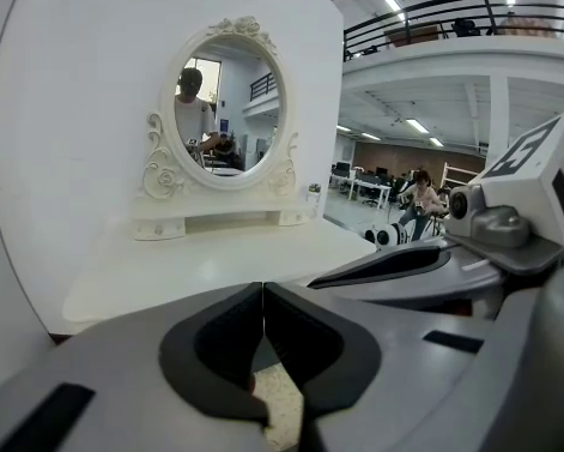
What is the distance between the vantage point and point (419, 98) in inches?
105.77

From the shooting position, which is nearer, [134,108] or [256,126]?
[134,108]

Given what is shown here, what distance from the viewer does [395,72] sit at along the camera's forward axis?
5.988 feet

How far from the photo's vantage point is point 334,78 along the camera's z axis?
0.810 metres

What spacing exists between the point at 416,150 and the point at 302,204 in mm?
6327

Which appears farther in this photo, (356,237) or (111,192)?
(356,237)

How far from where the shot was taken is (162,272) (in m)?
0.396

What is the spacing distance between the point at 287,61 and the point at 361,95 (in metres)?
3.662

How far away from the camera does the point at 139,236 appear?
1.570 feet

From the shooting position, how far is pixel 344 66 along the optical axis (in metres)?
2.408

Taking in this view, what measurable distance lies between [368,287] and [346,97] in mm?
4555

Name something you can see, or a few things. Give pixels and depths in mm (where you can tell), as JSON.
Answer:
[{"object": "tabletop", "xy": [202, 269], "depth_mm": 447}, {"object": "curved white wall", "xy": [94, 70]}, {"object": "oval mirror", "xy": [228, 100]}]

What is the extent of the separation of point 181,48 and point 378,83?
9.999 ft

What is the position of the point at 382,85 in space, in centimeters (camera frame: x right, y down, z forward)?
(171.3, -218.3, 222.9)

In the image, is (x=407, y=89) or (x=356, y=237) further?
(x=407, y=89)

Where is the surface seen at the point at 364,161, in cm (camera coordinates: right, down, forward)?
(270.3, -200.4, 536.6)

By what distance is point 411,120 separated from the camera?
3.416 m

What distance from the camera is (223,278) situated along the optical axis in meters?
0.431
